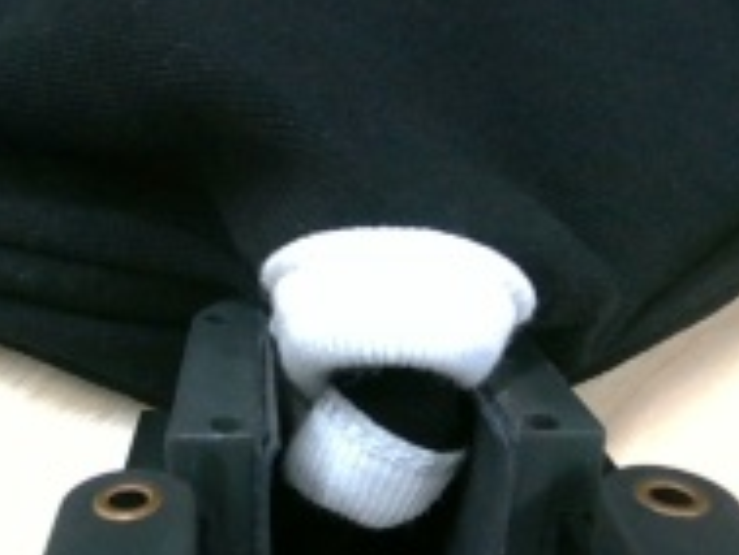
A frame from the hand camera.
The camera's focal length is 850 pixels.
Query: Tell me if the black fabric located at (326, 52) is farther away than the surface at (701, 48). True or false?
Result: False.
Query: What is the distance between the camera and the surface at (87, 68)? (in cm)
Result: 12.3 centimetres.
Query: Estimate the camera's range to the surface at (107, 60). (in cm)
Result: 12.2 centimetres.
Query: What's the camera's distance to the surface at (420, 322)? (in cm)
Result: 9.0 centimetres.
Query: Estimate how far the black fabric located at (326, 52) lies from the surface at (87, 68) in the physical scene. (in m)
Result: 0.038 metres.
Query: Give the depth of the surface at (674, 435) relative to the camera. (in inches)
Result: 5.4 inches.
